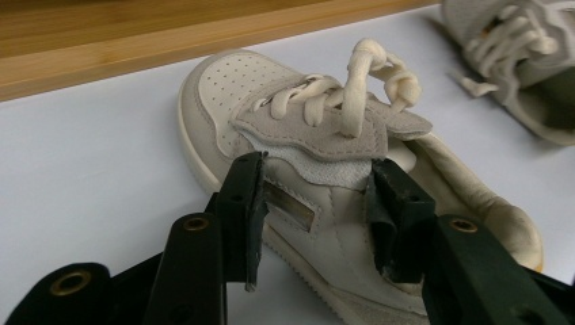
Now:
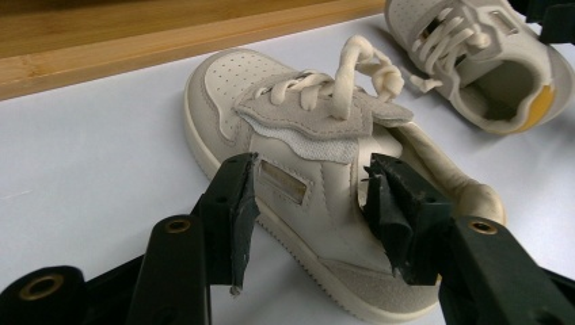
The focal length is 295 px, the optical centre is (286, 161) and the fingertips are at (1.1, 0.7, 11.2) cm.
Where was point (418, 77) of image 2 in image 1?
[471, 80]
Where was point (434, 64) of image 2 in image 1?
[490, 66]
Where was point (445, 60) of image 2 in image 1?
[503, 63]
